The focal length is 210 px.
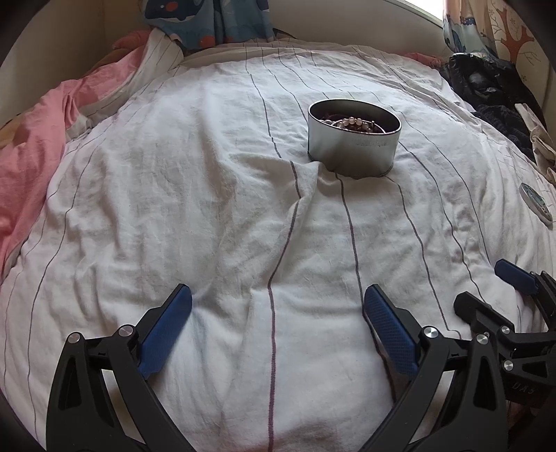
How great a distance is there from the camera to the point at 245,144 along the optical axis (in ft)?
0.631

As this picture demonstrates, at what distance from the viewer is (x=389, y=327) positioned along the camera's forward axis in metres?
0.079

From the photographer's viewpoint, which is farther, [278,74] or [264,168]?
[278,74]

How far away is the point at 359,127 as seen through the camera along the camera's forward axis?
0.620 feet

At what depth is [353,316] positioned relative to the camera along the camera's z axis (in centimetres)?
10.6

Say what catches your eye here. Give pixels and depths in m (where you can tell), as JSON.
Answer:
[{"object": "round silver tin", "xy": [352, 142], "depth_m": 0.166}, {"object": "white striped bedcover", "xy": [208, 208], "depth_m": 0.140}, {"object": "pink blanket", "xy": [31, 156]}]

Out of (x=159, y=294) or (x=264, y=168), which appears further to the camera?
(x=264, y=168)

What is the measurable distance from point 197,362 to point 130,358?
0.132 ft

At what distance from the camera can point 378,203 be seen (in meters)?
0.157

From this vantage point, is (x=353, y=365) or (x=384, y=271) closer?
(x=353, y=365)

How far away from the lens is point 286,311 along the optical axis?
0.353 ft

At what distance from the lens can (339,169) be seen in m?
0.188

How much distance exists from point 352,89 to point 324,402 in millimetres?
475

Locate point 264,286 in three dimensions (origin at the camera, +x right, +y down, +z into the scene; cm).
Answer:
(-0.6, 3.2, 11.2)

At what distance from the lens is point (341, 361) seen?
0.282 feet

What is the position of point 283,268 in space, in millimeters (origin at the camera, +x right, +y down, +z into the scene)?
(4, 24, 122)

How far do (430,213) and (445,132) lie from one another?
8.44 inches

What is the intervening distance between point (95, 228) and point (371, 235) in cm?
21.9
